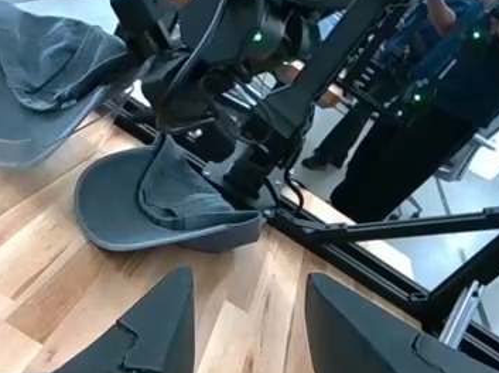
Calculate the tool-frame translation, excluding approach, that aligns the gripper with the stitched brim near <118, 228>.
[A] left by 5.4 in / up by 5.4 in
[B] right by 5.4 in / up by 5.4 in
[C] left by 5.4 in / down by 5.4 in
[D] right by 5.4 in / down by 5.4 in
C
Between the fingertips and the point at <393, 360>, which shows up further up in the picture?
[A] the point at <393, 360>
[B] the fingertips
B
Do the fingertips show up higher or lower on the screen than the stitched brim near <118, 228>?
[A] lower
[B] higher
A
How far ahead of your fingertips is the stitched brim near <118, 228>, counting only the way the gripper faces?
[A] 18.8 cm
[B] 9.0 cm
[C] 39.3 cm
C
